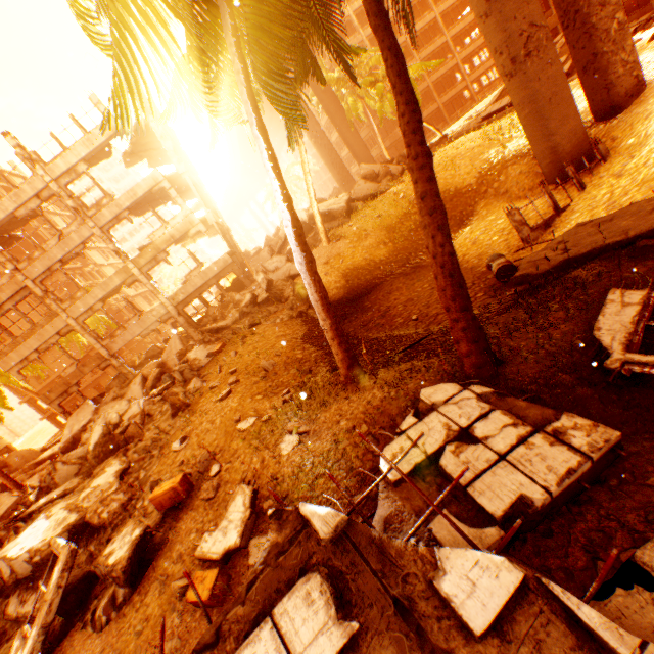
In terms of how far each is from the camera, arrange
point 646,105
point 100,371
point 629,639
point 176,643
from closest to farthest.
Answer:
point 629,639 < point 176,643 < point 646,105 < point 100,371

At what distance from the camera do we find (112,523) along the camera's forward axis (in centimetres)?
765

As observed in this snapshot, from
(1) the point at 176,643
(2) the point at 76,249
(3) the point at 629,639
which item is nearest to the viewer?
(3) the point at 629,639

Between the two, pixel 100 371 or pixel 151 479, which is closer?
pixel 151 479

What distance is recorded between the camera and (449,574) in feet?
7.89

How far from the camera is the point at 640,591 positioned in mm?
2617

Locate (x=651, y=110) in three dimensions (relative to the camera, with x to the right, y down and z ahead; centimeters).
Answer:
(1108, -738, 1116)

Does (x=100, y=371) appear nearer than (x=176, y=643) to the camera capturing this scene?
No

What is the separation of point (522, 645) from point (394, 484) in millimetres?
1830

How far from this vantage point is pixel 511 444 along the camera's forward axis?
11.9 feet

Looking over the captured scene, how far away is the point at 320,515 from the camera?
2941 millimetres

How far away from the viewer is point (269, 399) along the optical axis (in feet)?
27.9

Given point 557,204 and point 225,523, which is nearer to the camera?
point 225,523

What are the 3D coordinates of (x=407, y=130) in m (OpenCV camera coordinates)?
(1.28, -3.14, 5.23)

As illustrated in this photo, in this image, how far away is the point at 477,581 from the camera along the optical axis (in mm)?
2326

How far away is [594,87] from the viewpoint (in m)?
12.3

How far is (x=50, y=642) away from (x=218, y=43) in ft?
38.9

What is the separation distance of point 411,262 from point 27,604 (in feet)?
54.6

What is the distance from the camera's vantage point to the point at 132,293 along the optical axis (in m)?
51.7

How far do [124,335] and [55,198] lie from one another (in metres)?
47.3

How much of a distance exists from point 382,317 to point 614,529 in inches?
371

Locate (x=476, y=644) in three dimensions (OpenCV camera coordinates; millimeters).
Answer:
(1013, 2147, 2213)

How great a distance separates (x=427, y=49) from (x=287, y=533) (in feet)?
188
